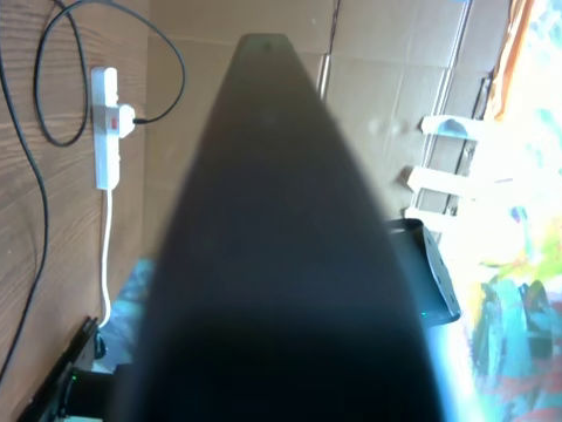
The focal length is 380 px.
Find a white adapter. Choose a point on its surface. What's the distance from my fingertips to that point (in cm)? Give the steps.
Where the fingertips would meet: pixel (229, 346), depth ≈ 9.5 cm
White adapter: pixel (112, 115), depth ≈ 61.7 cm
Forward = object depth - fingertip depth = 61.7 - 9.5 = 52.2 cm
Right of the fingertips ≈ -19.4 cm
Down from the fingertips ≈ -19.0 cm
Straight-line distance = sqrt(forward^2 + right^2 + down^2) = sqrt(52.2^2 + (-19.4)^2 + (-19.0)^2) = 58.8 cm
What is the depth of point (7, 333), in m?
0.435
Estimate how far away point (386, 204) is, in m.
1.056
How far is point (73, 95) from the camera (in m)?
0.544
